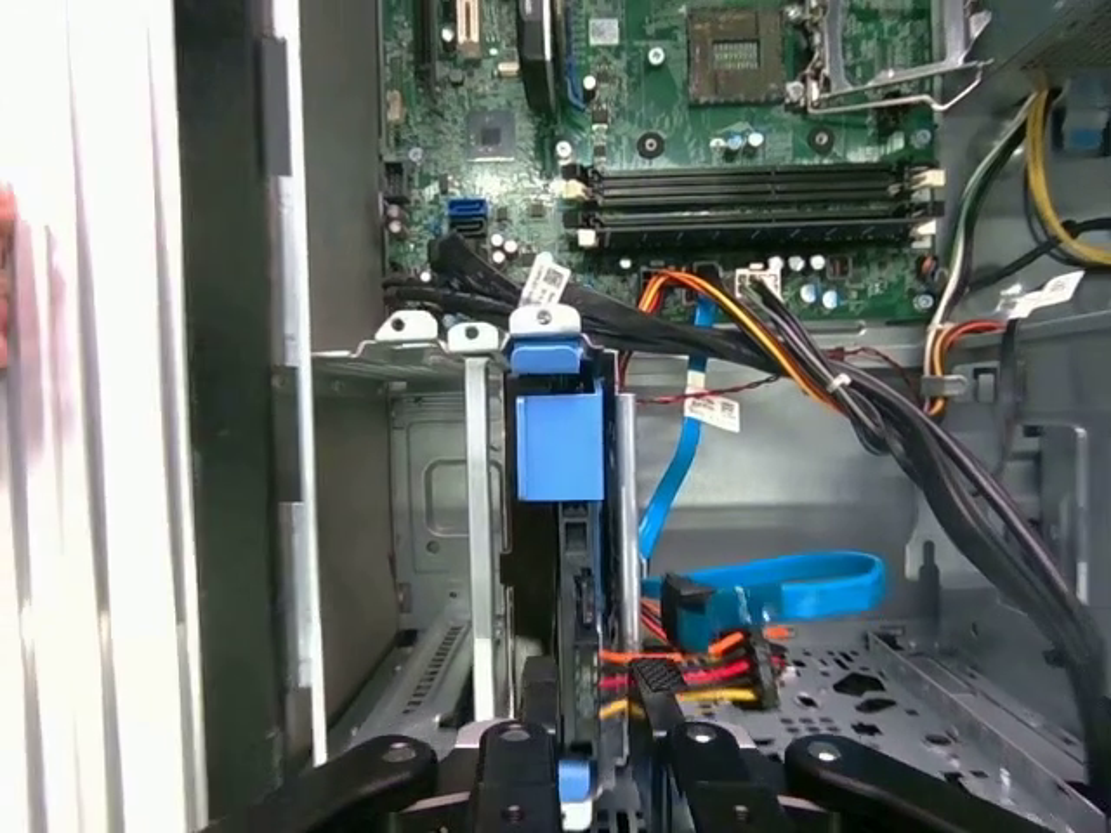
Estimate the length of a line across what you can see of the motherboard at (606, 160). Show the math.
True size ≈ 24.3 cm
Opposite edges: (384, 160), (933, 160)
Apparent size = 933 − 384 = 549 px
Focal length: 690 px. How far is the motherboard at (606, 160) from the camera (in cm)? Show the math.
Distance = focal length × true size / apparent size = 690 × 24.3 / 549 = 30.5 cm
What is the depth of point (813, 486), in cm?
32.5
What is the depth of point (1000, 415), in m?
0.238
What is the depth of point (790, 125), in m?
0.304
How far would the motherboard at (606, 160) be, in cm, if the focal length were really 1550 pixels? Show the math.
Distance = focal length × true size / apparent size = 1550 × 24.3 / 549 = 68.6 cm
